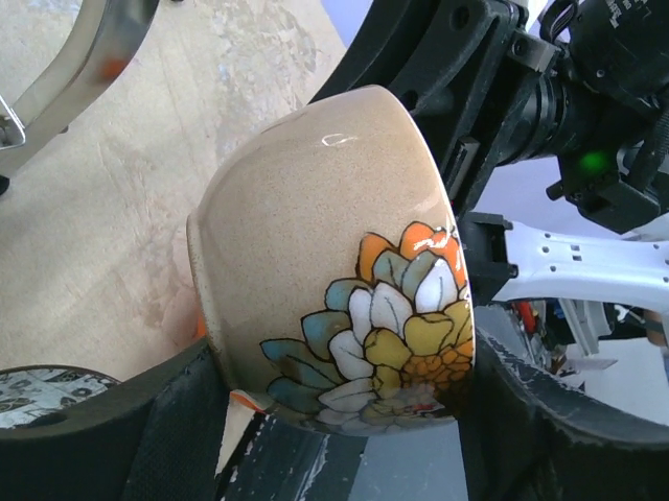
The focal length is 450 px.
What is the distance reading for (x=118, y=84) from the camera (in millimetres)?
315

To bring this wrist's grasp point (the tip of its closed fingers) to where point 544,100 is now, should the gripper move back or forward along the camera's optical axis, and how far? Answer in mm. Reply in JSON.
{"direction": "forward", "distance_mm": 53}

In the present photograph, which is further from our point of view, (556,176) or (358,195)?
(556,176)

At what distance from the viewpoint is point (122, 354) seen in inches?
10.68

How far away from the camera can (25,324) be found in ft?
0.78

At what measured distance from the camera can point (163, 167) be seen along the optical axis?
327 mm

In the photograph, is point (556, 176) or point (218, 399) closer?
point (218, 399)

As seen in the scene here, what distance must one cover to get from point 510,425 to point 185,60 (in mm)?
368

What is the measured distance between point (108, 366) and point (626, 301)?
0.42 m

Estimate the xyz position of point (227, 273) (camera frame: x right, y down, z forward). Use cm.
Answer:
(-2.6, 0.6, 11.3)

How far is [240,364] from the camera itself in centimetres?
11.8

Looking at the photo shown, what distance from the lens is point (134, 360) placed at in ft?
0.90

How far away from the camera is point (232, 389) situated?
127 mm

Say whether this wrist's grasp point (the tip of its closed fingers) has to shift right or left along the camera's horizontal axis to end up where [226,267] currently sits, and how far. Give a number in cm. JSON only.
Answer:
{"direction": "left", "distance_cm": 3.3}

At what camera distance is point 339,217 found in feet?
0.34

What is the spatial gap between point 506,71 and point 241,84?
29.9 centimetres

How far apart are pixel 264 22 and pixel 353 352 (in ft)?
1.47

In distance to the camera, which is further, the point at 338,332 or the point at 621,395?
the point at 621,395

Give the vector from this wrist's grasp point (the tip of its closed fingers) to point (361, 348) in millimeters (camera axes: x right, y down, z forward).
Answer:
(-1, -3, -41)

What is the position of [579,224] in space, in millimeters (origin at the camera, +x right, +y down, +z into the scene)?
(379, -40, 659)

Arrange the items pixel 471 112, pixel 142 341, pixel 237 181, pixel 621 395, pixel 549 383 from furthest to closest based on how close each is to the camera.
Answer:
1. pixel 621 395
2. pixel 142 341
3. pixel 471 112
4. pixel 237 181
5. pixel 549 383

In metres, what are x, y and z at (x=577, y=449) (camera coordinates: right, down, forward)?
(0.035, 0.029, 0.061)

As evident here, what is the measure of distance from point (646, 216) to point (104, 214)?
12.86 inches

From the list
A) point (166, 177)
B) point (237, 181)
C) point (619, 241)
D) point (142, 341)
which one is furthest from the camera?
point (619, 241)

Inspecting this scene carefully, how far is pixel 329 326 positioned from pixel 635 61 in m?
0.19

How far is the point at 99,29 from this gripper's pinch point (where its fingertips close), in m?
0.13

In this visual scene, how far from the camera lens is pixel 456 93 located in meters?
0.17
